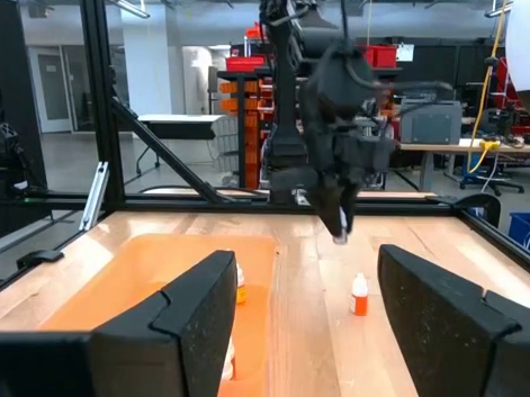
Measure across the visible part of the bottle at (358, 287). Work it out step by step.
Real size ≈ 4.7 cm
Endpoints: (358, 273), (358, 315)
Size in pixels = 315 − 273 = 42 px
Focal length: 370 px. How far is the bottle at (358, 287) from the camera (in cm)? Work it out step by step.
Distance from the camera = focal length × real size / size in pixels = 370 × 4.7 / 42 = 41.4 cm
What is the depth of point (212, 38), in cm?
462.7
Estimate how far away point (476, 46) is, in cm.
432.5
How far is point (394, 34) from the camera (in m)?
4.283
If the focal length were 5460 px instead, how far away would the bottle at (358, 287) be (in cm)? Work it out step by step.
Distance from the camera = focal length × real size / size in pixels = 5460 × 4.7 / 42 = 611.0 cm
